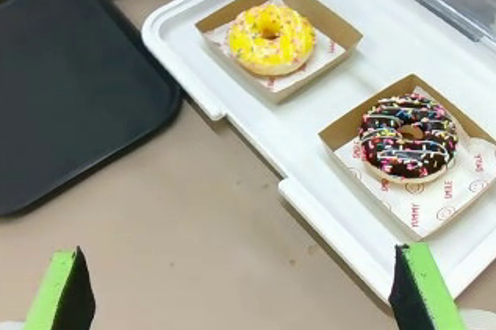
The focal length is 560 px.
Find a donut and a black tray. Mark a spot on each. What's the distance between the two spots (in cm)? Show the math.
Donut: pixel (407, 133), depth ≈ 51.1 cm
Black tray: pixel (46, 86), depth ≈ 61.7 cm
Gap across the image ≈ 39.0 cm
Depth gap = 61.7 - 51.1 = 10.6 cm
Straight-line distance = √(gap across the image² + depth gap²) = √(39.0² + 10.6²) = 40.4 cm
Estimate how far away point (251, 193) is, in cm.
52.3
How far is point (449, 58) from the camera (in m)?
0.625
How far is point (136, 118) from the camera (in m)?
0.582
